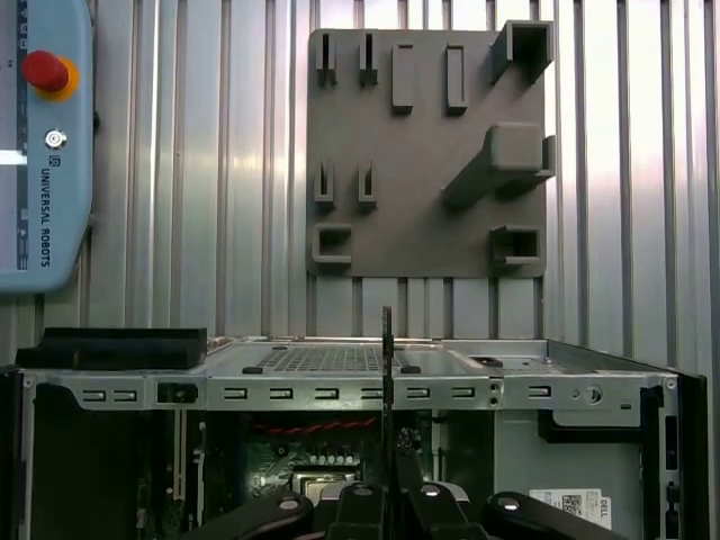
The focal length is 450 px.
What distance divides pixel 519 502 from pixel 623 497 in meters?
0.169

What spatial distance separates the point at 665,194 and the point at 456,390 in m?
0.314

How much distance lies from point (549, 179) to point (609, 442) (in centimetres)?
21.1

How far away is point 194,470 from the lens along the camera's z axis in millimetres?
299

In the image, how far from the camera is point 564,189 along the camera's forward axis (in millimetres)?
392

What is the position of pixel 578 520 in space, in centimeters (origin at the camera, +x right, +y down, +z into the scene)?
(4.9, 5.4, 9.8)

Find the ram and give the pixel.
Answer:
(385, 372)

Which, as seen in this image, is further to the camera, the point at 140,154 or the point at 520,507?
the point at 140,154

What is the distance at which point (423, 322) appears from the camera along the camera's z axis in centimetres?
38.6

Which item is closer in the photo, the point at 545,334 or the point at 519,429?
the point at 519,429

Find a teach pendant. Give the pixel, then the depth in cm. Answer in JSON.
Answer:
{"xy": [39, 147], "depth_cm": 35.4}

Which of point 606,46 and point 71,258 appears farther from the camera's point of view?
point 606,46

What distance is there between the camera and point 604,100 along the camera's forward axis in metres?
0.396

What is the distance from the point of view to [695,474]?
217 millimetres

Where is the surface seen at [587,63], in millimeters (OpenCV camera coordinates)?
(206, -191, 397)

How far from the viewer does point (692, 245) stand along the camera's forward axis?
0.391 metres

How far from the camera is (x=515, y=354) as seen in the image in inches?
14.67

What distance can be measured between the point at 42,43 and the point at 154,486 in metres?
0.371

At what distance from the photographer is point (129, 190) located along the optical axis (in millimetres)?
388
